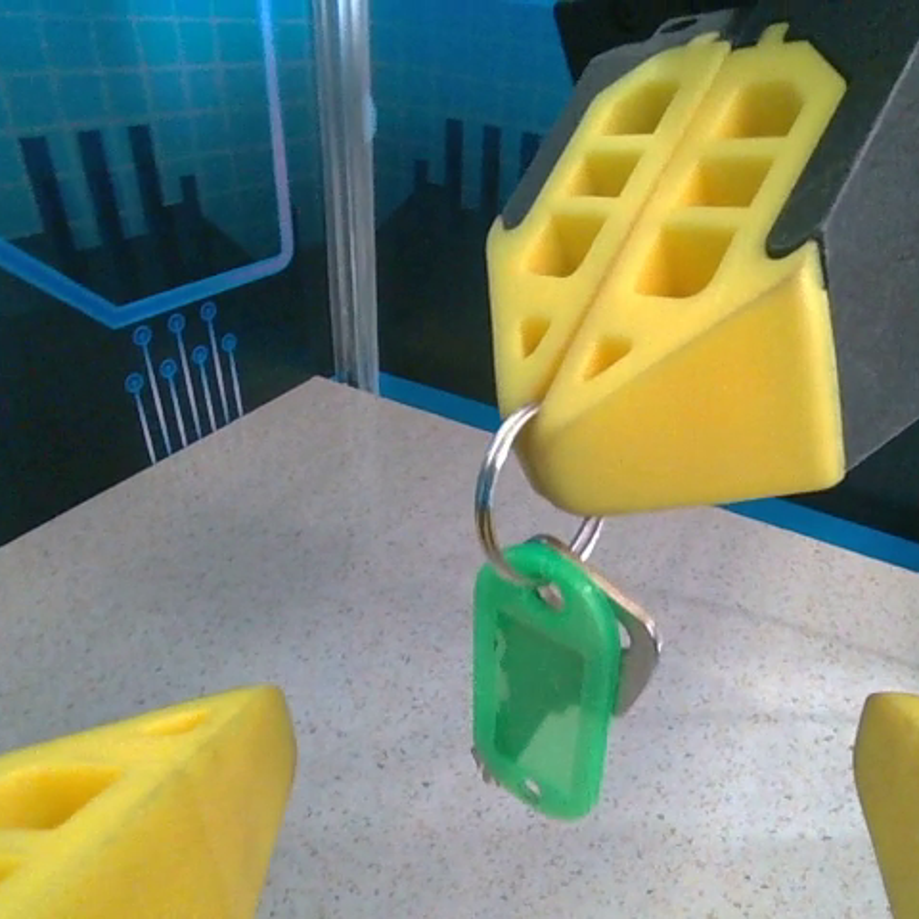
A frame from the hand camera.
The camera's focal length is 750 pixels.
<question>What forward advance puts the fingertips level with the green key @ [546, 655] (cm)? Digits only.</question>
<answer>2.0</answer>
